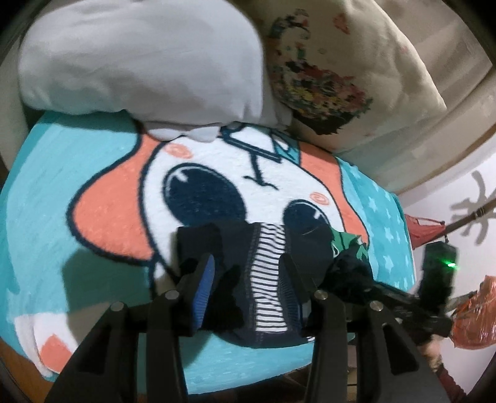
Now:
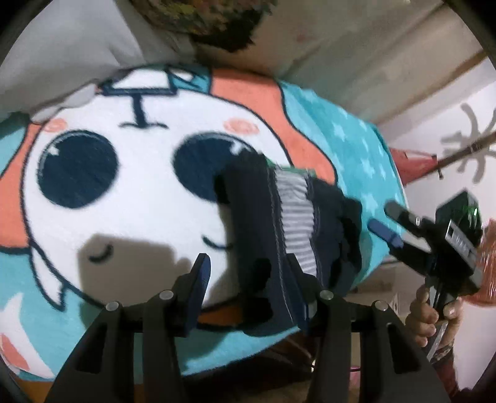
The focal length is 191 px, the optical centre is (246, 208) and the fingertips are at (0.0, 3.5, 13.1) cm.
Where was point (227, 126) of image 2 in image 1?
[312, 196]
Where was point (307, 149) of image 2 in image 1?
[353, 219]
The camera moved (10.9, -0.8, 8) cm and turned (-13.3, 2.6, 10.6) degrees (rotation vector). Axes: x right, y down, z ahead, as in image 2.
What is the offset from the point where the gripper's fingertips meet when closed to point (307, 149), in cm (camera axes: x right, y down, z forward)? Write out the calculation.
Same point in image 1: (353, 219)
Lens distortion: too large to triangulate
Depth ≈ 28.6 cm
Right of the camera ≈ 9.8 cm
Down from the camera ≈ -9.4 cm
Offset = (right, down, depth) - fingertips = (9.8, -9.4, 28.6) - (0.0, 3.5, 13.1) = (9.8, -12.9, 15.5) cm
Between the fingers? no
